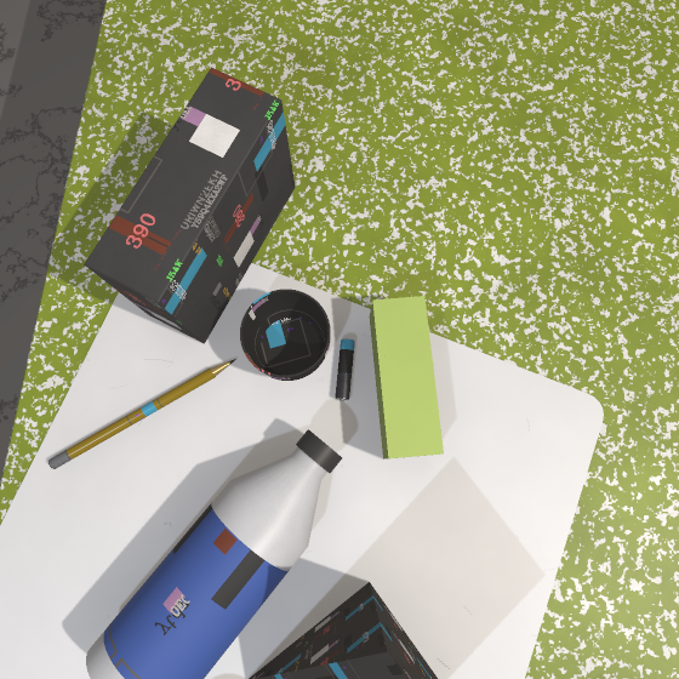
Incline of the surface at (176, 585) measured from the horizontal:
26°
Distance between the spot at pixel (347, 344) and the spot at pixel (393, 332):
1.8 inches
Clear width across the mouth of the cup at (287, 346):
2.3 inches
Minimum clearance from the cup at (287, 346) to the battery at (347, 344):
0.4 inches
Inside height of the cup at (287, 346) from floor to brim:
1.8 inches
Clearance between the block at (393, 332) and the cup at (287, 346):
1.2 inches
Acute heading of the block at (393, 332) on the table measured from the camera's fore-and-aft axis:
5°
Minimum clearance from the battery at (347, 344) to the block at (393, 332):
0.5 inches
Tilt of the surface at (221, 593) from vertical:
74°
